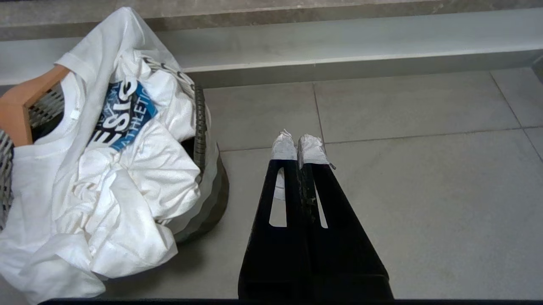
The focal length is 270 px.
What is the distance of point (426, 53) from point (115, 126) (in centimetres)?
84.5

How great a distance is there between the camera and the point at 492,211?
2.177 ft

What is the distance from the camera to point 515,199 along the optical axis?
0.677 metres

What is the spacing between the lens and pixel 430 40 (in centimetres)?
77.6

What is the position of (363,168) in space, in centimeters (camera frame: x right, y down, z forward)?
(24.0, 4.7, 72.8)

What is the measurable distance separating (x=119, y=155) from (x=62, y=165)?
3.46 inches

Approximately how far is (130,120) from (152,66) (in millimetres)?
114

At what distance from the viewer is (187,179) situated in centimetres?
35.4

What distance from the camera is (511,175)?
0.708m

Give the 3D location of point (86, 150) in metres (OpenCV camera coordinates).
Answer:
(-0.286, 0.000, 0.416)

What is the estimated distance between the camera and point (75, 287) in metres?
0.337

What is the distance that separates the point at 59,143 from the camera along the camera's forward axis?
0.433 meters

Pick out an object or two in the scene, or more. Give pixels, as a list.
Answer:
- basket [208, 199]

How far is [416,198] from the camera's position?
68.3 centimetres

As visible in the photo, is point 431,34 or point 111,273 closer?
point 111,273

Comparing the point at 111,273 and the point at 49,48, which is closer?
the point at 111,273

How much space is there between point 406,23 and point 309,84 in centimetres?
31.0

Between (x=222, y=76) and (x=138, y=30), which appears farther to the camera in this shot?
(x=222, y=76)
